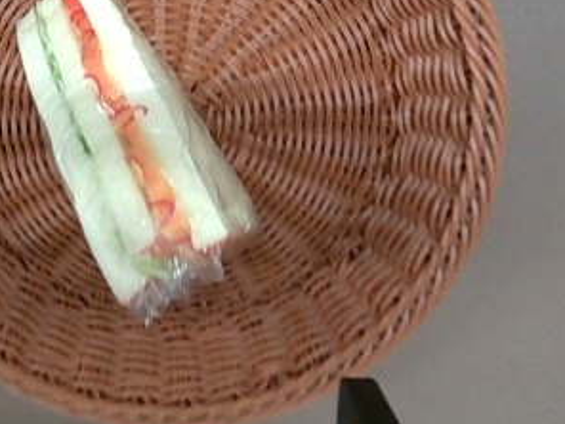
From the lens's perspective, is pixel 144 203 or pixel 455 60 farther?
pixel 455 60

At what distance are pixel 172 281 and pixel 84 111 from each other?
0.078 m

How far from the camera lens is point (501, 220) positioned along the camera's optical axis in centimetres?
40.8

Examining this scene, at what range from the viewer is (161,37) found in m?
0.337

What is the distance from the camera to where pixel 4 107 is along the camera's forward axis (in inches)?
13.55

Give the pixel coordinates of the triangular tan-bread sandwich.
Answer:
[128,144]

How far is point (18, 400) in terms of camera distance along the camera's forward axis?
0.409 m

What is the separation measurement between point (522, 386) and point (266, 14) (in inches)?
9.98

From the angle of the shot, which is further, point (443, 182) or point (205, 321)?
point (205, 321)

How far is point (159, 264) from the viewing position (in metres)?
0.257

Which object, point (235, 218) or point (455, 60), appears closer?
point (235, 218)

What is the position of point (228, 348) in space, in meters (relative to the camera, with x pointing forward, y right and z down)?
(0.382, -0.029, 0.069)

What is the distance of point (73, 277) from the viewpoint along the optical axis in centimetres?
37.7

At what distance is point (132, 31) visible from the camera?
0.296 m

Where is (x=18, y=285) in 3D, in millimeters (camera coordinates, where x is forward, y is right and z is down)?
(368, -135, 38)

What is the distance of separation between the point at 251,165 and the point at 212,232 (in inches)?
4.40

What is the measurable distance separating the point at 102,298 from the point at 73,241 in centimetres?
3.5

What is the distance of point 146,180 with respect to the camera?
0.867ft
